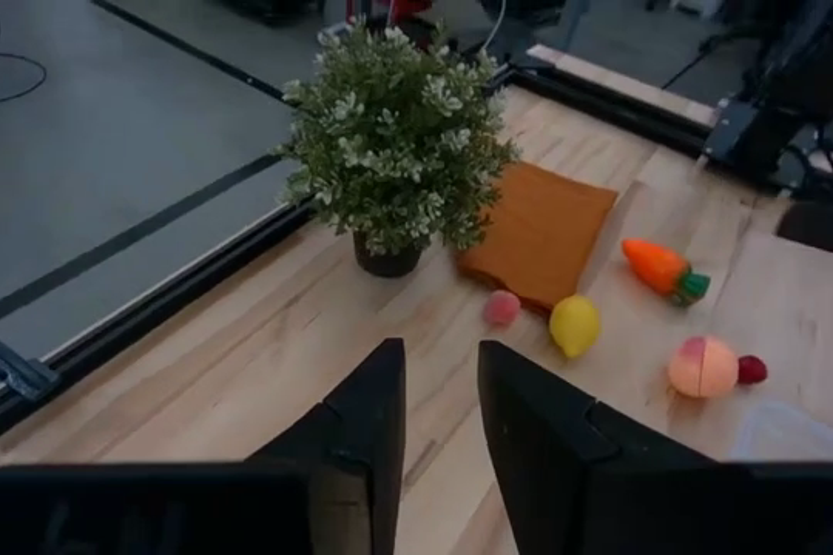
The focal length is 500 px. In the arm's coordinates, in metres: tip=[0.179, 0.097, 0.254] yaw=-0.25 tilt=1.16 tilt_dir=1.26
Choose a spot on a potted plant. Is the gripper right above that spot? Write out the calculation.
Potted plant: pixel (397, 147)
Spot straight below the gripper: below the image
Error right in the image ≈ 0.000 m
Error up in the image ≈ 0.256 m
Image right, in the arm's axes = (cos(yaw), sin(yaw)) = (cos(-0.25), sin(-0.25)) = (0.969, -0.247)
Image up, in the arm's axes = (-sin(yaw), cos(yaw)) = (0.247, 0.969)
Move = error right × image right + error up × image up = 0.000 × (0.969, -0.247) + 0.256 × (0.247, 0.969) = (0.063, 0.248) m
Target = tip + move = (0.179, 0.097) + (0.063, 0.248) = (0.242, 0.345) m
Length of the move = √(0.063² + 0.248²) = 0.256 m
Lined up (within 0.02 m)? 0.256 ≥ 0.02, so no
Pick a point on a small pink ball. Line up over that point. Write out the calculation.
Small pink ball: pixel (503, 307)
Spot straight below the gripper: below the image
Error right in the image ≈ 0.115 m
Error up in the image ≈ 0.248 m
Image right, in the arm's axes = (cos(yaw), sin(yaw)) = (cos(-0.25), sin(-0.25)) = (0.969, -0.247)
Image up, in the arm's axes = (-sin(yaw), cos(yaw)) = (0.247, 0.969)
Move = error right × image right + error up × image up = 0.115 × (0.969, -0.247) + 0.248 × (0.247, 0.969) = (0.173, 0.212) m
Target = tip + move = (0.179, 0.097) + (0.173, 0.212) = (0.352, 0.309) m
Length of the move = √(0.173² + 0.212²) = 0.274 m
Lined up already (within 0.02 m)? 0.274 ≥ 0.02, so no
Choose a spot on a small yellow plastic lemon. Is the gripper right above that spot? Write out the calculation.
Small yellow plastic lemon: pixel (574, 318)
Spot straight below the gripper: below the image
Error right in the image ≈ 0.170 m
Error up in the image ≈ 0.225 m
Image right, in the arm's axes = (cos(yaw), sin(yaw)) = (cos(-0.25), sin(-0.25)) = (0.969, -0.247)
Image up, in the arm's axes = (-sin(yaw), cos(yaw)) = (0.247, 0.969)
Move = error right × image right + error up × image up = 0.170 × (0.969, -0.247) + 0.225 × (0.247, 0.969) = (0.220, 0.176) m
Target = tip + move = (0.179, 0.097) + (0.220, 0.176) = (0.399, 0.273) m
Length of the move = √(0.220² + 0.176²) = 0.282 m
Lined up (within 0.02 m)? 0.282 ≥ 0.02, so no
